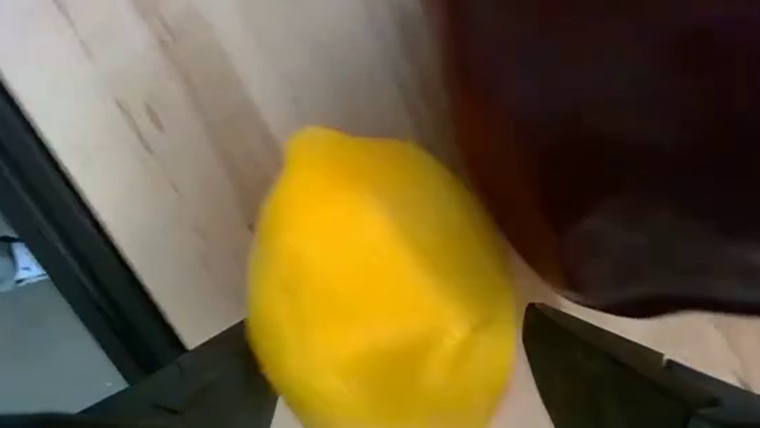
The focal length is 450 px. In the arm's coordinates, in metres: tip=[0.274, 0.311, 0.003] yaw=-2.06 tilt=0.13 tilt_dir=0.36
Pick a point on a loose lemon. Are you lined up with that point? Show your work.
Loose lemon: pixel (384, 296)
Spot straight below the gripper: (415, 323)
Gap right in the image ≈ -0.005 m
Gap up in the image ≈ 0.019 m
Image right, in the arm's axes = (cos(yaw), sin(yaw)) = (cos(-2.06), sin(-2.06)) = (-0.470, -0.883)
Image up, in the arm's axes = (-sin(yaw), cos(yaw)) = (0.883, -0.470)
Move = gap right × image right + gap up × image up = -0.005 × (-0.470, -0.883) + 0.019 × (0.883, -0.470) = (0.019, -0.005) m
Target = tip + move = (0.274, 0.311) + (0.019, -0.005) = (0.293, 0.306) m
Distance to move = √(0.019² + (-0.005)²) = 0.01965 m
Lined up (within 0.02 m)? 0.01965 < 0.02, so yes
